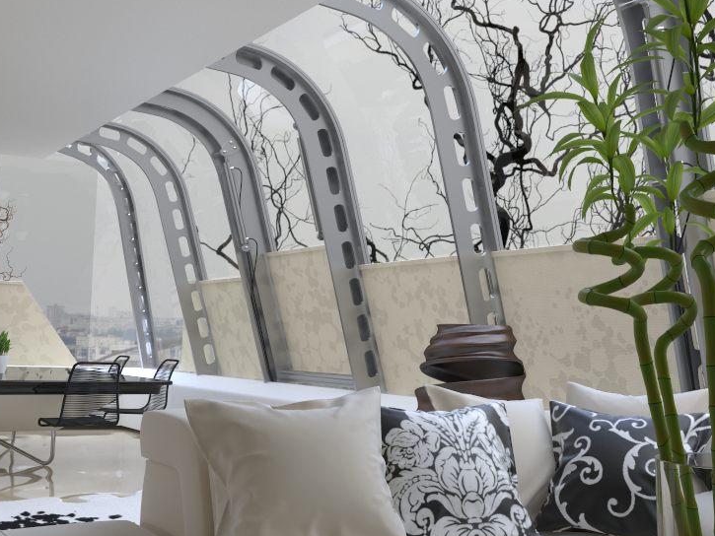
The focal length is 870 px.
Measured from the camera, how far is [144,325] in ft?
36.5

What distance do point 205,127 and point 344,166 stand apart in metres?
1.67

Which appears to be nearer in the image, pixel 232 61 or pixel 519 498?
pixel 519 498

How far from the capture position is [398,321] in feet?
21.8

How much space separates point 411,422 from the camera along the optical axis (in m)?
2.73

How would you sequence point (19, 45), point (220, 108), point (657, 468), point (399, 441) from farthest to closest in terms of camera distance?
point (220, 108) → point (19, 45) → point (399, 441) → point (657, 468)

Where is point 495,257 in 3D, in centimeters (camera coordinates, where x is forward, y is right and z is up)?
(563, 89, 7)

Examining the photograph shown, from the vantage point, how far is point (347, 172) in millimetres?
6898

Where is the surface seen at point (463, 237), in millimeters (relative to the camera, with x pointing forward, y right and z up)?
(5577, 675, 192)

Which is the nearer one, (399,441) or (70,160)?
(399,441)

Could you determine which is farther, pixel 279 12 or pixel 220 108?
pixel 220 108

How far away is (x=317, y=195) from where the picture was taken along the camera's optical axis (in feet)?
22.3

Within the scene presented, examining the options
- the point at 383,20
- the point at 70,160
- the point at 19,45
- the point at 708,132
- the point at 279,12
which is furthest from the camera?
the point at 70,160

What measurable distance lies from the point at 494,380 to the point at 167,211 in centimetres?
573

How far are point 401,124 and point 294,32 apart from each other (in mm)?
970

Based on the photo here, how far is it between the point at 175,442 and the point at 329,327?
472 centimetres

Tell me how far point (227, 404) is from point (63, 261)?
8717 millimetres

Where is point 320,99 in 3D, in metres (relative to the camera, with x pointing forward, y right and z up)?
(6.80, -0.28, 1.29)

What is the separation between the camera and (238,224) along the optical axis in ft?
26.2

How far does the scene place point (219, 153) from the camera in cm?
801

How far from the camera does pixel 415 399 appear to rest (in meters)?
6.28

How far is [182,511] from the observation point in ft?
9.08

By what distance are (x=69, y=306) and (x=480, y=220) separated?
6.73 m
